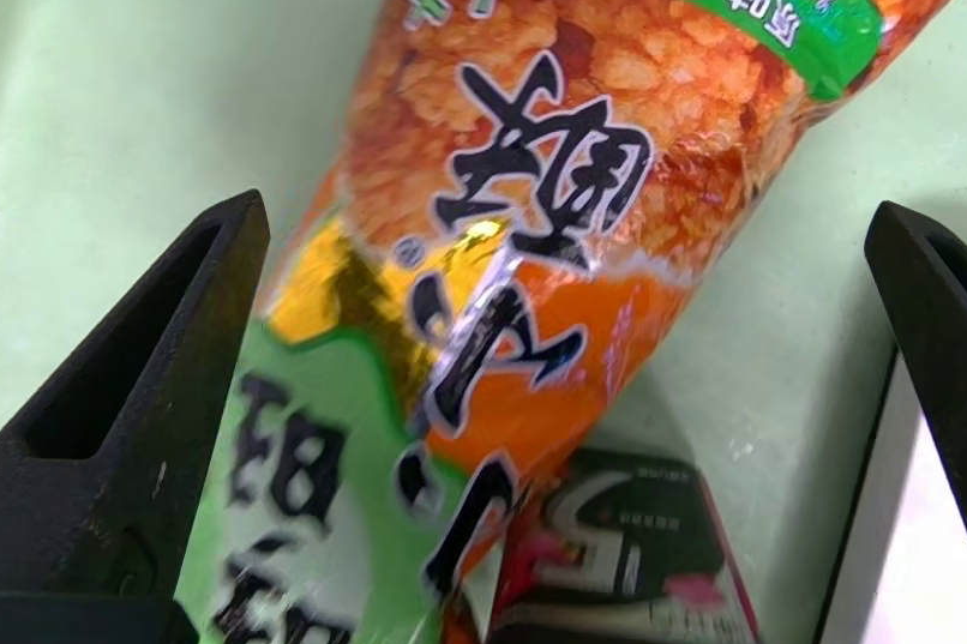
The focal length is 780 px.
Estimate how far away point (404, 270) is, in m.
0.119
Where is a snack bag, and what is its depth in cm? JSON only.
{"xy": [622, 36], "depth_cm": 11.6}
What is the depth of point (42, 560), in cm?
6.2
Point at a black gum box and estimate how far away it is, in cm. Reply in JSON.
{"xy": [622, 596], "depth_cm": 12.0}
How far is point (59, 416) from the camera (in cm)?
7.7
